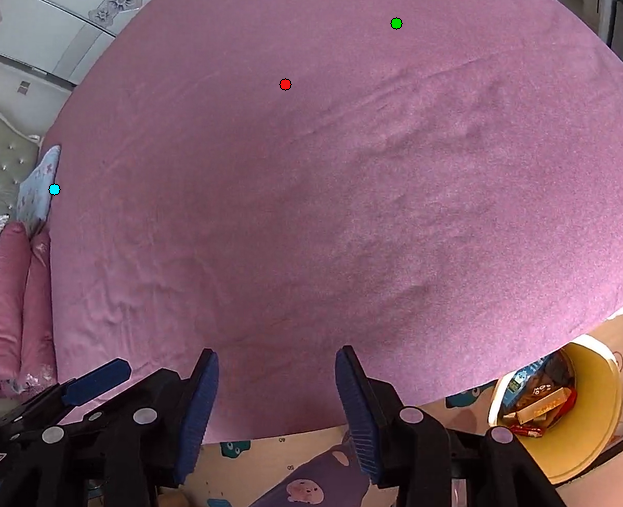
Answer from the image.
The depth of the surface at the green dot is 16in.
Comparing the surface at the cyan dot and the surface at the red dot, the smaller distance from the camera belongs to the surface at the red dot.
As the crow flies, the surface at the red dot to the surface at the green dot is 9in.
